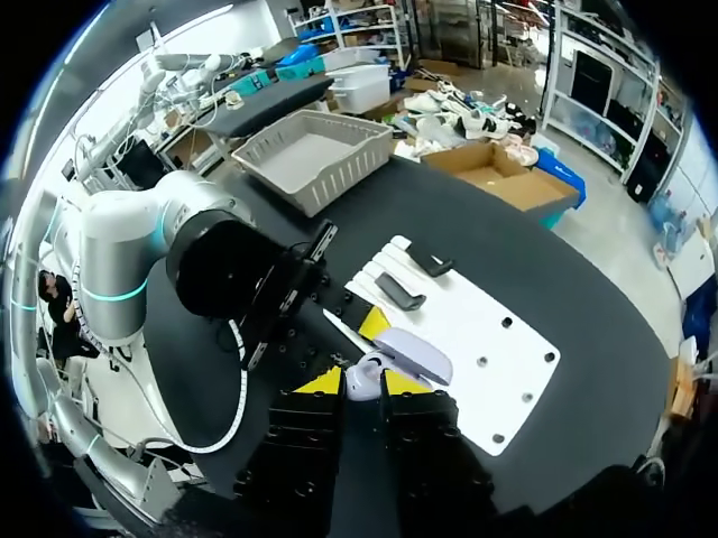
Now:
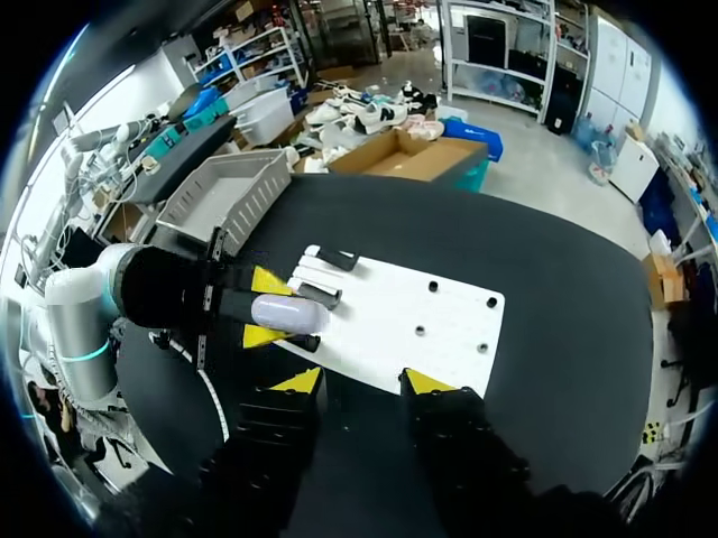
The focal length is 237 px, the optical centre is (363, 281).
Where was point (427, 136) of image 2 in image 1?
[522, 160]
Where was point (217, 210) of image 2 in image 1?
[304, 164]
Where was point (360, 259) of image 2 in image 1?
[450, 271]
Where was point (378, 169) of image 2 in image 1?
[470, 178]
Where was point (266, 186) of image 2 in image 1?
[364, 158]
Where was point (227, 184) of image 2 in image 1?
[317, 142]
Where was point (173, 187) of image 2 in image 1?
[254, 128]
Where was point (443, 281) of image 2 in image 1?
[516, 321]
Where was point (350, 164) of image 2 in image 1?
[443, 162]
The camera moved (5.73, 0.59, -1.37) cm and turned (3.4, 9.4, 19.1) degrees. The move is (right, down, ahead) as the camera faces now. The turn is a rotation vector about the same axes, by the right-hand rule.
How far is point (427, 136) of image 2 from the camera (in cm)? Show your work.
In image 1: (522, 160)
Lens distortion: too large to triangulate
Depth ≈ 81.3 cm
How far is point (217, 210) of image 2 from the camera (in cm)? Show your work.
In image 1: (304, 164)
Lens distortion: too large to triangulate
Depth ≈ 49.8 cm
